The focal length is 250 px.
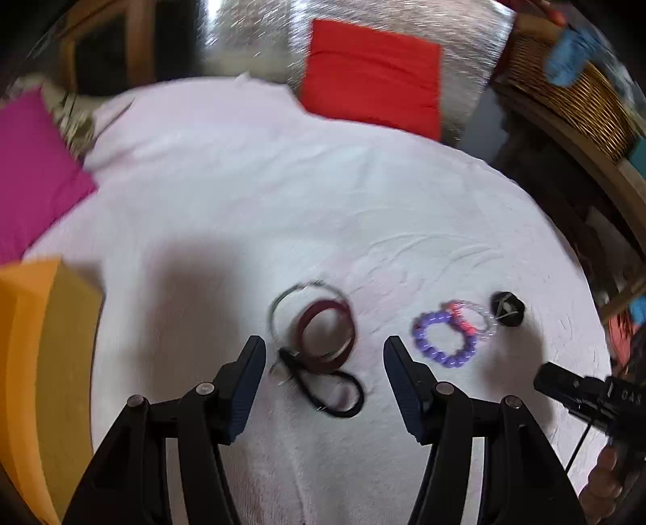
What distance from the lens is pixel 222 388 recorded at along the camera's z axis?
7.6 centimetres

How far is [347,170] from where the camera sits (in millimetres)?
310

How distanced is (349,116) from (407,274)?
48.1cm

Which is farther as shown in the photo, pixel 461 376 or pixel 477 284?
pixel 477 284

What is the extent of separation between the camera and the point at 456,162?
42.4cm

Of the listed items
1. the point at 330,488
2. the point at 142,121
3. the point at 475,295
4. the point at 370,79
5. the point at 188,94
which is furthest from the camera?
the point at 370,79

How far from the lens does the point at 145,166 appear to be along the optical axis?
11.30 inches

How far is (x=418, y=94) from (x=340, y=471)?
2.528ft

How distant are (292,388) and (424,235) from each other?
8.07 inches

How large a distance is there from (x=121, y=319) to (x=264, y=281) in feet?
0.43

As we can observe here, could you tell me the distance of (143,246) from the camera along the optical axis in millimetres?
198

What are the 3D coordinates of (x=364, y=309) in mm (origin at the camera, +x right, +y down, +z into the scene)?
(33, 25, 192)

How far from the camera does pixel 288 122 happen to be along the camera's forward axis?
369 millimetres

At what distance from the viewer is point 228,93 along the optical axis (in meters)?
0.34

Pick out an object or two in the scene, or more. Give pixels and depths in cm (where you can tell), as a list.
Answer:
- red cushion (372, 77): 48.1 cm
- wicker basket (573, 101)
- black ring (508, 309)
- orange box (45, 364)
- dark red bangle (327, 335)
- white bedspread (242, 202): 24.6 cm

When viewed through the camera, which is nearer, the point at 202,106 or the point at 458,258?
the point at 458,258

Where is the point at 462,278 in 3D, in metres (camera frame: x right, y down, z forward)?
(0.146, 0.001, 0.227)

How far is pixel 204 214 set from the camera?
23.2 cm
